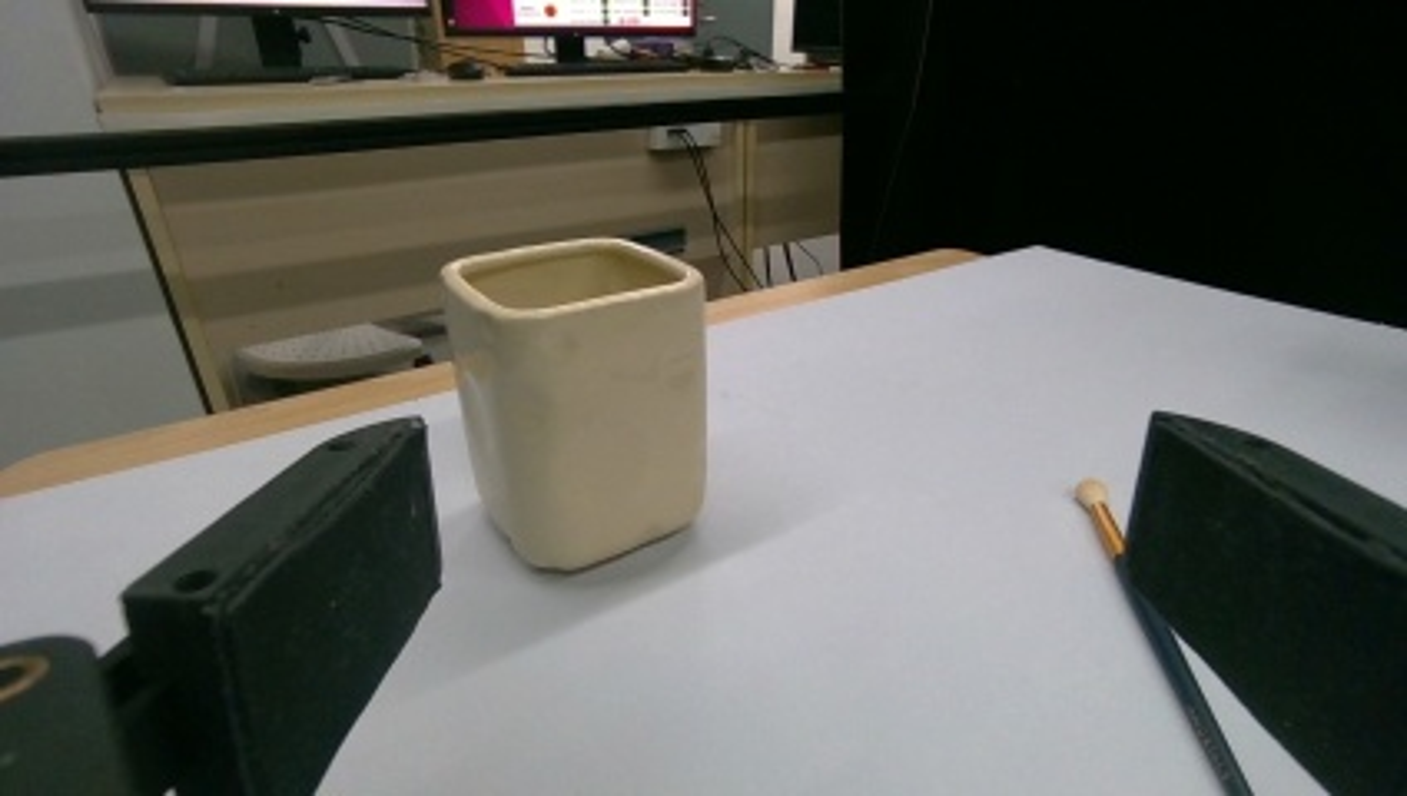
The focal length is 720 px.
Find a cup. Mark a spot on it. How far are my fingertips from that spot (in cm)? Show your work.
Where the fingertips would meet: pixel (765, 445), depth: about 11.4 cm
Cup: pixel (579, 399), depth: about 25.1 cm
Forward = object depth - fingertip depth = 25.1 - 11.4 = 13.7 cm
Right of the fingertips: about -5.3 cm
Down from the fingertips: about -0.7 cm
Distance = sqrt(forward^2 + right^2 + down^2) = sqrt(13.7^2 + (-5.3)^2 + (-0.7)^2) = 14.7 cm
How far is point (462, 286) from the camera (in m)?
0.249
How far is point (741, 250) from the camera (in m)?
1.823
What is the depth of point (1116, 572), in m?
0.276
